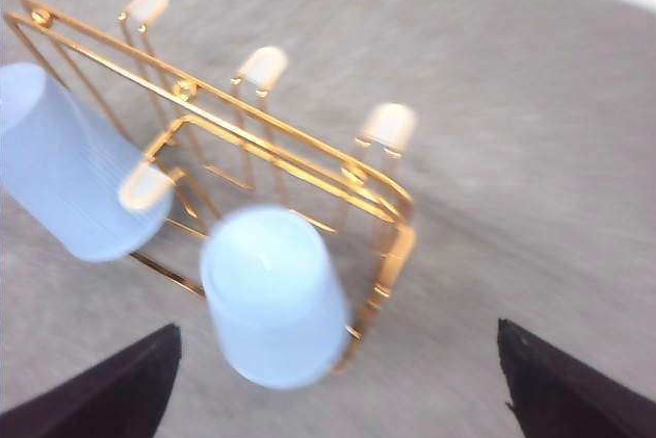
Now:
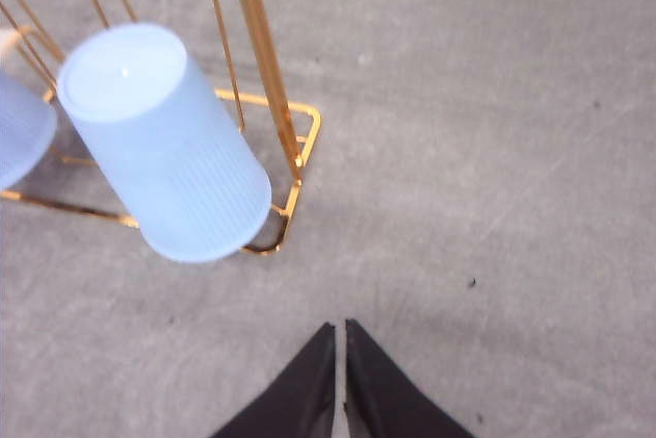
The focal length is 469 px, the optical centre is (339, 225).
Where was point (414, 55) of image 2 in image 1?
[525, 194]
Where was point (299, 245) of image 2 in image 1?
[365, 375]
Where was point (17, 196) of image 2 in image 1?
hidden
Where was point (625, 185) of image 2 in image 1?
out of view
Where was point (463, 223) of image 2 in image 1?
hidden
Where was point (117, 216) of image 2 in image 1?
[202, 290]
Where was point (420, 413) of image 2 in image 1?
on the gripper
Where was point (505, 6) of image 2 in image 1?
[634, 163]
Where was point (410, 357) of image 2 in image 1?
out of view
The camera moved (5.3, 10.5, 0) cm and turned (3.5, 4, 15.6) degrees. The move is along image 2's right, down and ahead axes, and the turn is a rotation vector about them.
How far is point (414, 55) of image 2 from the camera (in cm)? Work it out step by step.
Same point in image 1: (525, 194)
Lens distortion: small
Corrected for the turn = (525, 194) rotated by (-3.5, -4, -15.6) degrees = (477, 180)
Disparity in y = 180 - 55 = 125 px
Pixels from centre = 180 - 225 = -45 px
Depth = (focal length * move down - pixels from centre * move ahead) / disparity = (469 * 10.5 - (-45) * 0) / 125 = (4924.5 - 0) / 125 = 4924.5 / 125 = 39.4 cm
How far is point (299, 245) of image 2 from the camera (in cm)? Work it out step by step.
Same point in image 1: (365, 375)
Lens distortion: small
Corrected for the turn = (365, 375) rotated by (-3.5, -4, -15.6) degrees = (377, 398)
Disparity in y = 398 - 245 = 153 px
Pixels from centre = 398 - 225 = 173 px
Depth = (focal length * move down - pixels from centre * move ahead) / disparity = (469 * 10.5 - 173 * 0) / 153 = (4924.5 - 0) / 153 = 4924.5 / 153 = 32.2 cm
